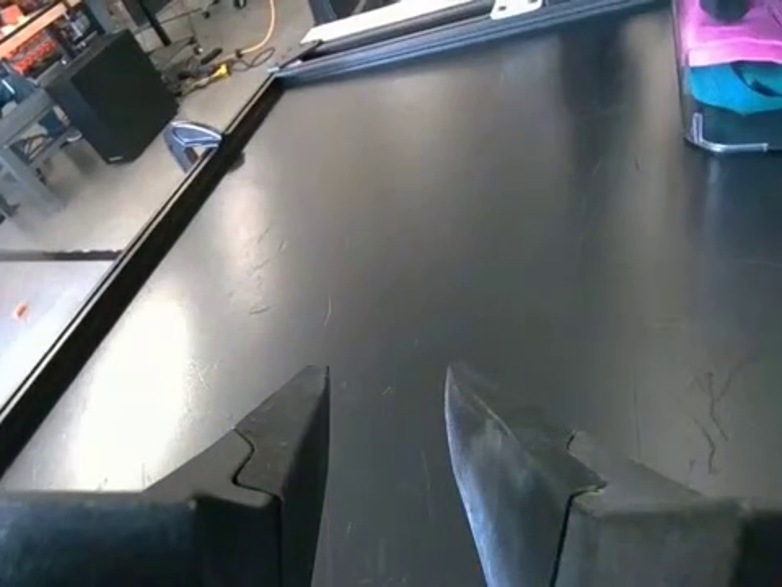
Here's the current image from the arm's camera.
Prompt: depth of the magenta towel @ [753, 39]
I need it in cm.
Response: 28 cm

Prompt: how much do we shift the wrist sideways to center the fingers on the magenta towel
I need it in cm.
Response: Right: 20 cm

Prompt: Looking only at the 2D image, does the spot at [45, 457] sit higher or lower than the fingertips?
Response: Lower

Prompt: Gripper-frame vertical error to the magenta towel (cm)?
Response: Up: 9 cm

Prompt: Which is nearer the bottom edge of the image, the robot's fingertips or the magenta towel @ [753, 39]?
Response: The robot's fingertips

